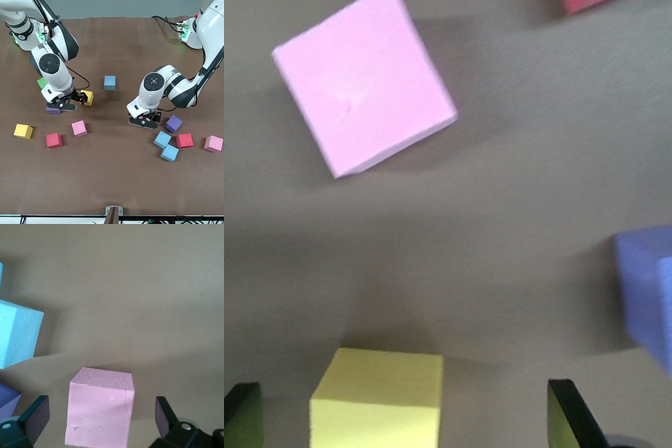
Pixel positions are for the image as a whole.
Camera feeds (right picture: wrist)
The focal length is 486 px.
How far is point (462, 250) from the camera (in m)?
0.277
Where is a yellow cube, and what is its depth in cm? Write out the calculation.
Location: (373, 443)
Edges: (309, 427), (437, 435)
Size in the image = √((437 − 309)² + (435 − 427)²) = 128 px
Real size ≈ 6.2 cm
Depth = focal length × real size / size in the image = 486 × 6.2 / 128 = 23.5 cm
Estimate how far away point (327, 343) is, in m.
0.286
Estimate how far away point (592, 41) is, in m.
0.258
